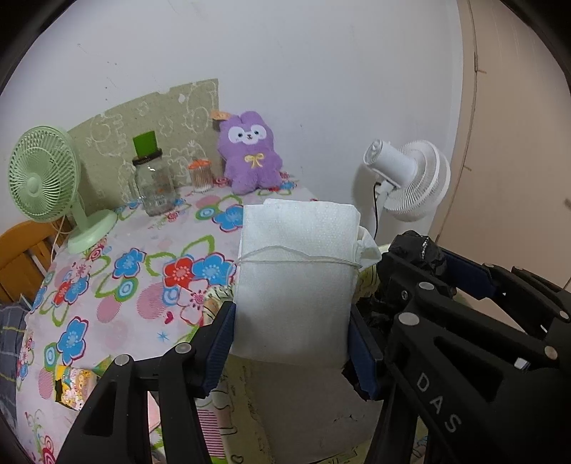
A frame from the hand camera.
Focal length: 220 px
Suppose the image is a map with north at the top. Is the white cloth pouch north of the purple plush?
No
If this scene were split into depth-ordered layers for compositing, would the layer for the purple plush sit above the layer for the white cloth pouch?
No
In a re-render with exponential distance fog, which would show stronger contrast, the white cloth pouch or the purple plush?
The white cloth pouch
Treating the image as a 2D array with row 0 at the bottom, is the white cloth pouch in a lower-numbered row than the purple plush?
Yes
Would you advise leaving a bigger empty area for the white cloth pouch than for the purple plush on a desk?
No
